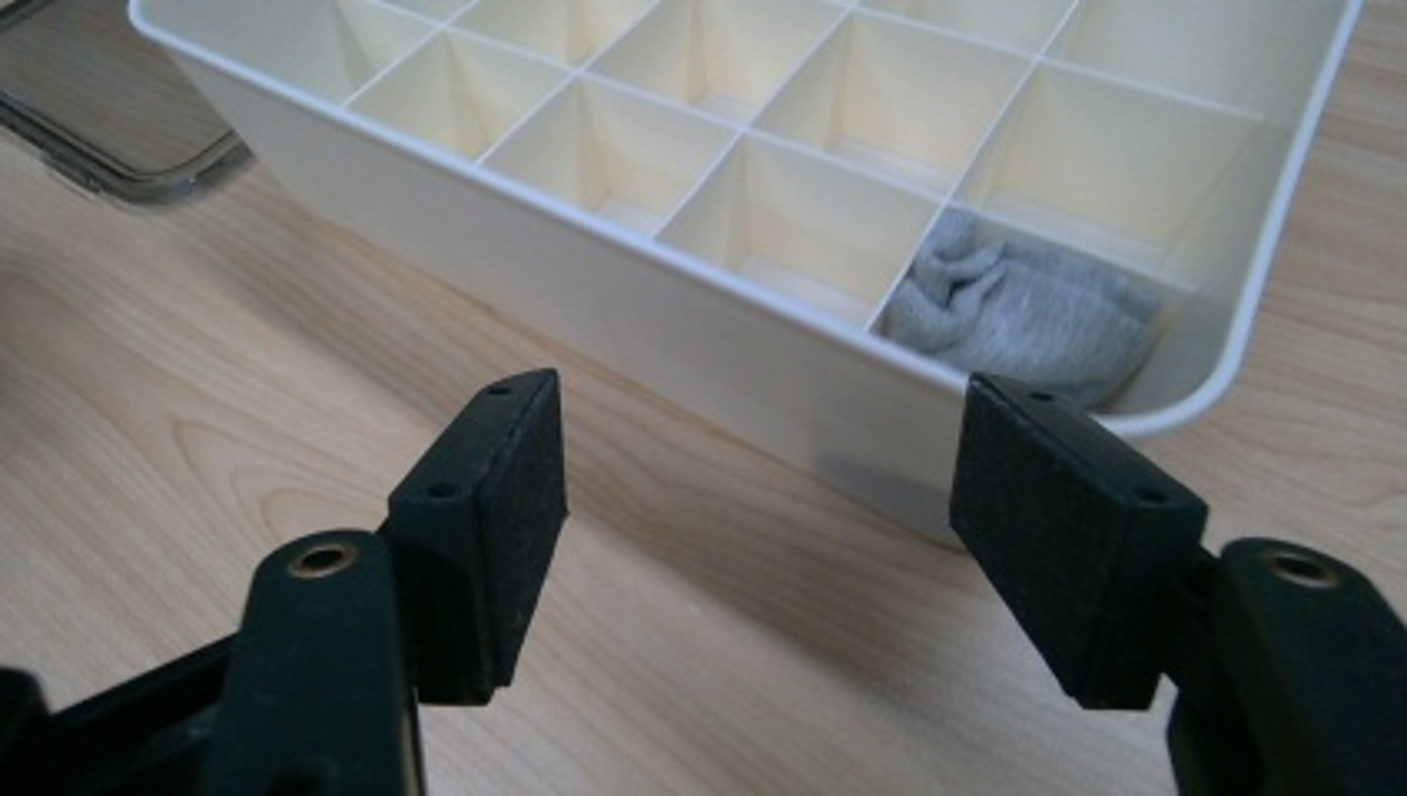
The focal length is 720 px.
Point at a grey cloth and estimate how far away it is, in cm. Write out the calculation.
Location: (1023, 310)
Opposite edges: (912, 272), (1142, 355)
Size in the image = sqrt((1142 - 912)^2 + (355 - 272)^2) = 245 px
Actual size: about 5.5 cm
Depth = focal length * actual size / size in the image = 720 * 5.5 / 245 = 16.2 cm
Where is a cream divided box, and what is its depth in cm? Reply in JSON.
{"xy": [671, 170], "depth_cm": 22.2}
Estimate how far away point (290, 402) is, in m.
0.221
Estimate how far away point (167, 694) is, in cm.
6.5
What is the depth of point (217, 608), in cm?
19.0
